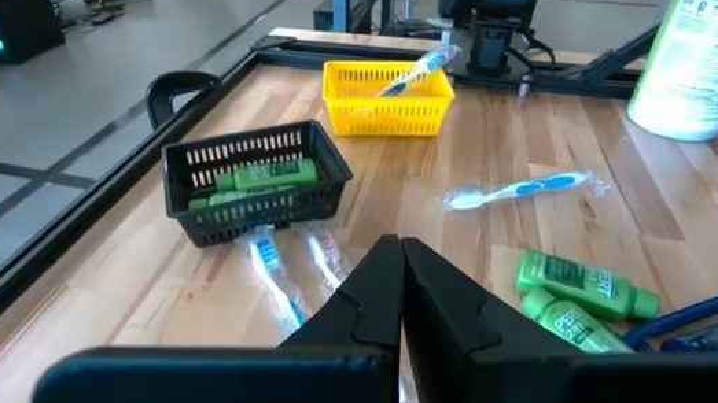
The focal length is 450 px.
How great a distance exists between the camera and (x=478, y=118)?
23.24 inches

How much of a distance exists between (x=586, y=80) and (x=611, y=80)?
0.168 ft

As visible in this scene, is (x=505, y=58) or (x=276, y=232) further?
(x=505, y=58)

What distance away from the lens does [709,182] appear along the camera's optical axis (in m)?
0.480

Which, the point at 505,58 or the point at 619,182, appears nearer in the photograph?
the point at 619,182

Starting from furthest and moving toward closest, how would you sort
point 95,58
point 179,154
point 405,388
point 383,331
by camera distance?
point 95,58 > point 179,154 > point 405,388 > point 383,331

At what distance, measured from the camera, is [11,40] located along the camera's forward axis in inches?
116.23

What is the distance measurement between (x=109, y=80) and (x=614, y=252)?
3186 mm

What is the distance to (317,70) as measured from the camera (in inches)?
28.09

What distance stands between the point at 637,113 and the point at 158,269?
59.7 centimetres

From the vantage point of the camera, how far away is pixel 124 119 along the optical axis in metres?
2.430

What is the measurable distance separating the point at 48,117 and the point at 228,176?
8.589 ft

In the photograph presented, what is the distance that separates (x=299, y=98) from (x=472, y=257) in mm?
365

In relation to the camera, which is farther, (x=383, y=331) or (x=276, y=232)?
(x=276, y=232)

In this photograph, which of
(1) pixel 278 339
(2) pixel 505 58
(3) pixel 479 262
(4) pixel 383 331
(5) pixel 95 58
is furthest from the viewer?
(5) pixel 95 58

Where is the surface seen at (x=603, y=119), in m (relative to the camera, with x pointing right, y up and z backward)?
(0.329, 0.110, -0.593)

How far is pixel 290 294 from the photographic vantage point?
0.345 metres

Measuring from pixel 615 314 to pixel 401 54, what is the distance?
1.774 ft

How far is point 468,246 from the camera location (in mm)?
399

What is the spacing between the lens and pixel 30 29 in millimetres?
3067

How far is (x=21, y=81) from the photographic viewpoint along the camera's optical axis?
110.65 inches

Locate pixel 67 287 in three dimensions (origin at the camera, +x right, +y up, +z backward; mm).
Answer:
(-234, -69, -357)

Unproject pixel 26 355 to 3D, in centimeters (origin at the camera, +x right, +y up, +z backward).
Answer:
(-23.0, -10.7, -30.8)
